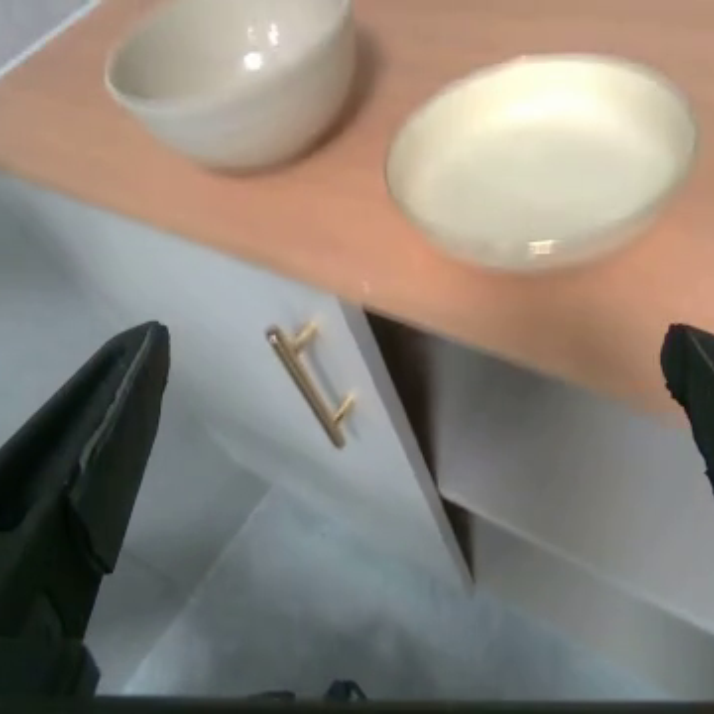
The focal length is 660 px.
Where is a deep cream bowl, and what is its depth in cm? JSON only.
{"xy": [201, 48], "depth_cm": 39.6}
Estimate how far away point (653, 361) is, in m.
0.225
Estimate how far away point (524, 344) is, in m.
0.241
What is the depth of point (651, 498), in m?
0.559
